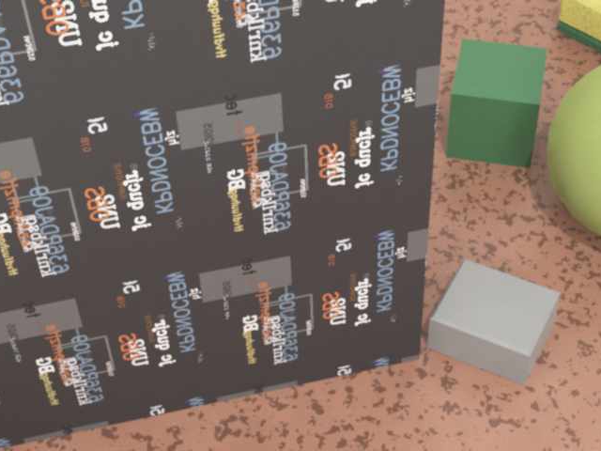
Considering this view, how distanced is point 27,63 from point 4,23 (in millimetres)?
15

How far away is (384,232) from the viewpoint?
1.377 feet

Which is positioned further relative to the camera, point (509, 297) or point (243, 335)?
point (509, 297)

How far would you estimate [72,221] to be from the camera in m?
0.381

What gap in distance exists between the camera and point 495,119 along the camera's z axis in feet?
1.757

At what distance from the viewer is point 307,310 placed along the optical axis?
1.449 ft

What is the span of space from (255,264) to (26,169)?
0.300ft

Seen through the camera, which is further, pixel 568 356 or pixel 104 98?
pixel 568 356

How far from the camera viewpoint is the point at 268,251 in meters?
0.413

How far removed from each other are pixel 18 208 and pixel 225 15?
9.1cm

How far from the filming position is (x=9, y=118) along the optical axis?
34.6 centimetres

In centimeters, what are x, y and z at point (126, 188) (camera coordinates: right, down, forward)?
(-5.4, -1.2, 37.6)

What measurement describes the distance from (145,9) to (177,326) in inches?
5.47

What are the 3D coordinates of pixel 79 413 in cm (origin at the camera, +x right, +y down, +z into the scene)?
(-8.3, 7.1, 45.5)

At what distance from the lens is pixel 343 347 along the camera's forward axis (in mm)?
463

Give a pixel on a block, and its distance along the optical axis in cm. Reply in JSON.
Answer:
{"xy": [496, 102], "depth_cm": 52.8}

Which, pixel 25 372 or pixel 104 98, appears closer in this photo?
pixel 104 98

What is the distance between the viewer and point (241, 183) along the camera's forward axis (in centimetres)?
38.6
